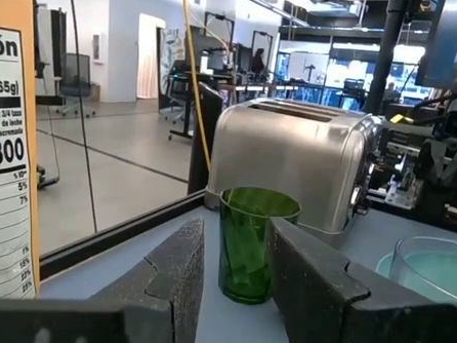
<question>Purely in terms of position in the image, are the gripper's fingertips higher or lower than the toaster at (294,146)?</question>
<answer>lower</answer>
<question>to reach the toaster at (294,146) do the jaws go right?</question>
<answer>yep</answer>
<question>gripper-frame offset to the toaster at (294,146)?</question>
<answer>right by 11.5 cm, down by 6.8 cm, forward by 38.6 cm</answer>
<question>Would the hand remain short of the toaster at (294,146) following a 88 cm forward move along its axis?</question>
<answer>nope</answer>
